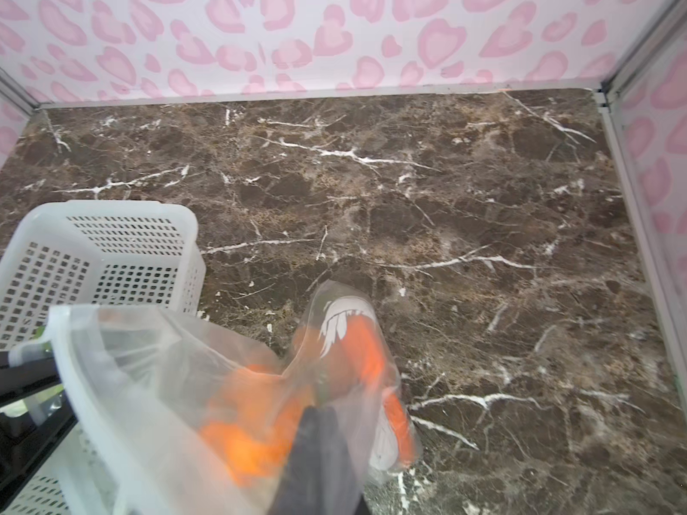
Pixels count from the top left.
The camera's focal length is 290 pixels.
[request] What's the range from the camera to the surface at (547, 128) (centimeters)? Answer in JSON.
[reply] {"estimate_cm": 48}
[request] What's the range from the camera to the surface at (582, 296) (centimeters)? Answer in JSON.
[reply] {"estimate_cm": 39}
[request] What's the range from the camera to the surface at (634, 280) (centimeters)? Answer in JSON.
[reply] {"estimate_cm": 40}
[request] What's the range from the camera to the surface at (633, 91) (centimeters)? Answer in JSON.
[reply] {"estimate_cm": 51}
[request] What's the range from the camera to the surface at (478, 165) (centimeters)? Answer in JSON.
[reply] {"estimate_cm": 47}
